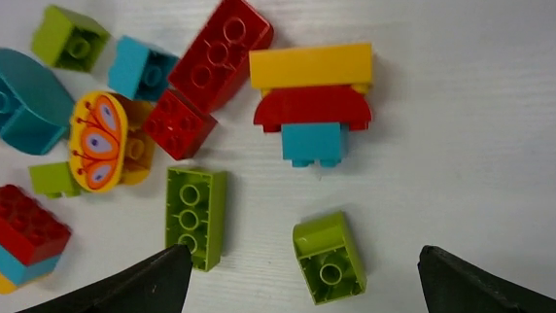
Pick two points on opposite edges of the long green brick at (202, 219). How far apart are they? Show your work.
Physical size ≈ 3.6 cm
Opposite edges: (165, 218), (224, 220)
Apparent size = √((224 - 165)² + (220 - 218)²) = 59 px
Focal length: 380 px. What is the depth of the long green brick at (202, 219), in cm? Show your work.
Depth = focal length · physical size / apparent size = 380 · 3.6 / 59 = 23.2 cm
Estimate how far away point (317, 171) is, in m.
0.234
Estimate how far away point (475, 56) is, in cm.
20.1
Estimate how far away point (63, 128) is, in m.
0.241
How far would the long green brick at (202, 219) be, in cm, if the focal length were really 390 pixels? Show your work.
Depth = focal length · physical size / apparent size = 390 · 3.6 / 59 = 23.8 cm
